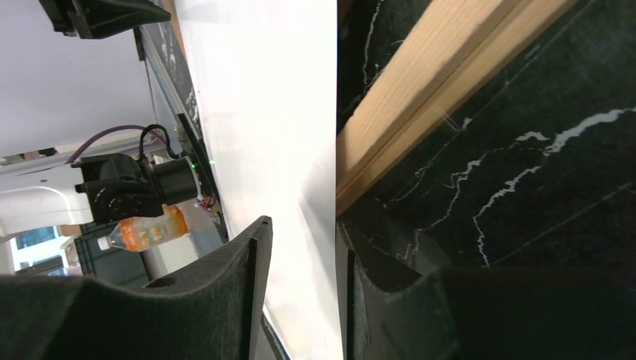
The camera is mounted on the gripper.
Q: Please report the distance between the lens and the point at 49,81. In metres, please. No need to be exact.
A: 0.58 metres.
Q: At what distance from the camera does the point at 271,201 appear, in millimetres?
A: 243 millimetres.
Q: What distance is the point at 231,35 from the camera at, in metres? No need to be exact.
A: 0.23 metres.
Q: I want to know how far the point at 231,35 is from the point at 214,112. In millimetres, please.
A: 108 millimetres.
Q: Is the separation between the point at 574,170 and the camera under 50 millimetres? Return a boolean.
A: False
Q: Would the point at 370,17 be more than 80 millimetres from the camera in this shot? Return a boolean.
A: True
